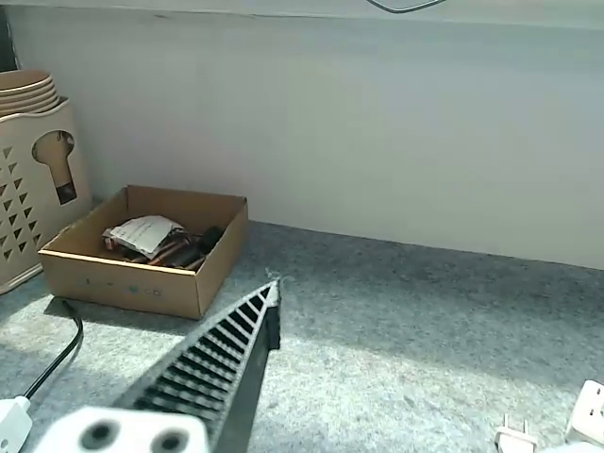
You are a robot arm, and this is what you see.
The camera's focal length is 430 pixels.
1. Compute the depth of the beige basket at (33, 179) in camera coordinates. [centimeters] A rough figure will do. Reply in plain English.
Looking through the camera, the beige basket at (33, 179) is about 41 centimeters away.
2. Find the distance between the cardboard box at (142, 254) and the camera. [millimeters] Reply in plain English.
The camera sees the cardboard box at (142, 254) at a depth of 426 millimeters.
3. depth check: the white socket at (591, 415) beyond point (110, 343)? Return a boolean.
false
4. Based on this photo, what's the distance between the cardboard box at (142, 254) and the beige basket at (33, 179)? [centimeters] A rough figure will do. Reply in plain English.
Measured point to point, the cardboard box at (142, 254) and the beige basket at (33, 179) are 12 centimeters apart.
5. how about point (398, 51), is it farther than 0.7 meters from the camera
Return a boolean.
false
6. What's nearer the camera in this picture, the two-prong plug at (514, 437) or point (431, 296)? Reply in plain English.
Between the two-prong plug at (514, 437) and point (431, 296), the lens is nearest to the two-prong plug at (514, 437).
